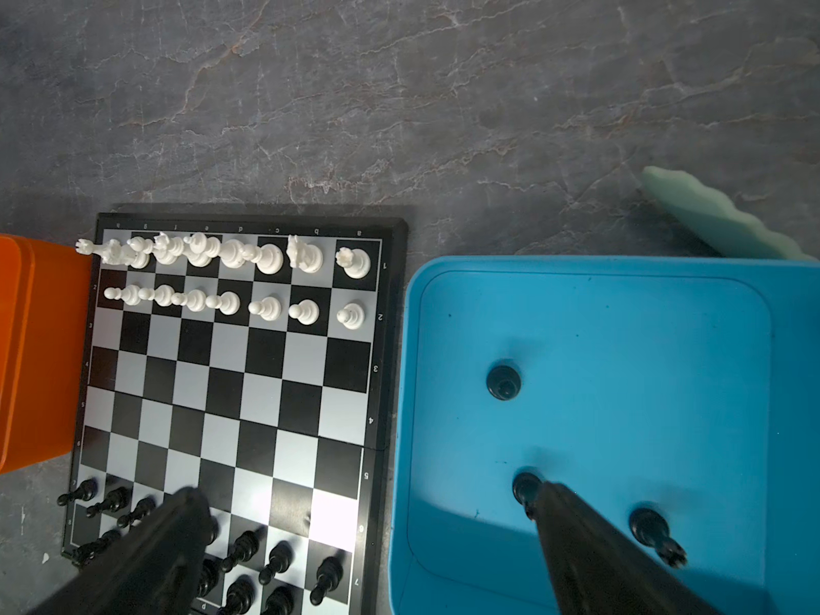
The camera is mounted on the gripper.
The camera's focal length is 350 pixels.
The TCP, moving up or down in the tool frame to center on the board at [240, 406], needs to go 0.087 metres down.
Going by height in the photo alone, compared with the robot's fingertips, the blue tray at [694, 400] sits higher.
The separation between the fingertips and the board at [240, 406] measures 0.184 metres.
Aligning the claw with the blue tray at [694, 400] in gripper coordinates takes 0.176 metres to the right and 0.038 metres down.
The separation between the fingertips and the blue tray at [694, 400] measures 0.197 metres.
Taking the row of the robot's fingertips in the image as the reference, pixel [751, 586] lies below it.
